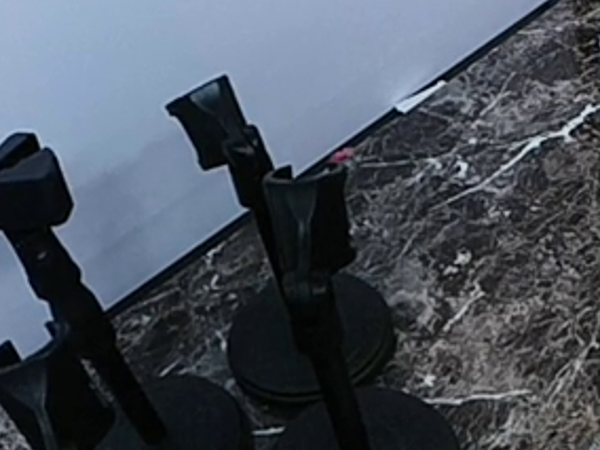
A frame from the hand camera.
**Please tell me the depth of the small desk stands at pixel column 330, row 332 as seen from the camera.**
31.3 centimetres

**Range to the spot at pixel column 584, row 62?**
67.2 centimetres

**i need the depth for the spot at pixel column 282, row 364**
45.4 centimetres

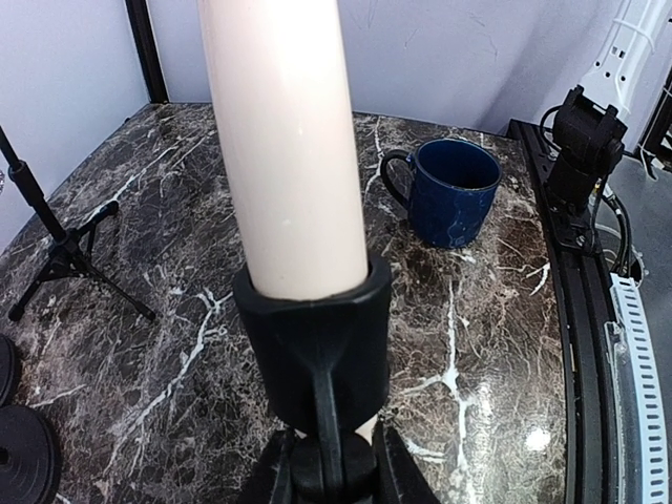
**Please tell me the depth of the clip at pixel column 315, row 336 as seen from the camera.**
7.8 centimetres

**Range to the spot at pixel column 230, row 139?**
7.2 centimetres

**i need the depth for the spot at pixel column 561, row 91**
49.8 centimetres

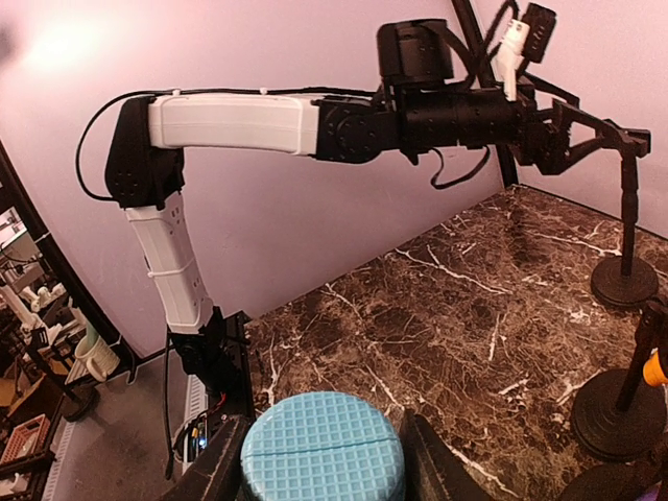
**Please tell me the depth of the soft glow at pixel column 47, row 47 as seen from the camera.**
45.9 centimetres

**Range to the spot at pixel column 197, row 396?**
56.0 centimetres

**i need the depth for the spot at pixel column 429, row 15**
63.5 centimetres

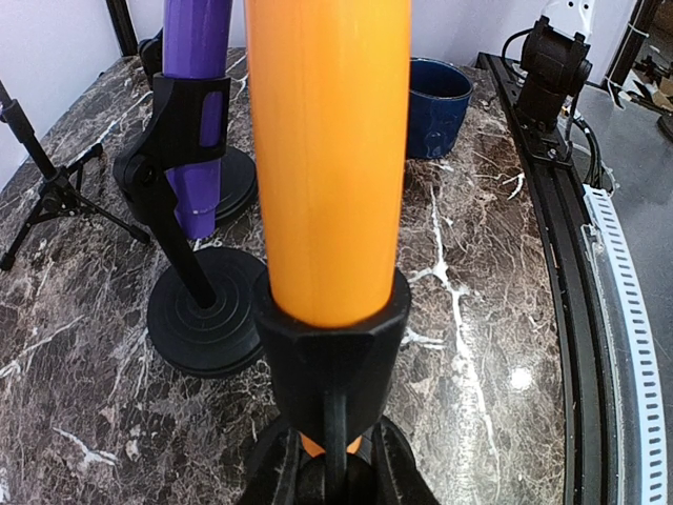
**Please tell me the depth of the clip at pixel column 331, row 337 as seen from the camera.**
7.9 centimetres

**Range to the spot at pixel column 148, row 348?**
26.2 centimetres

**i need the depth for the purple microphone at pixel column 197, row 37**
13.8 centimetres

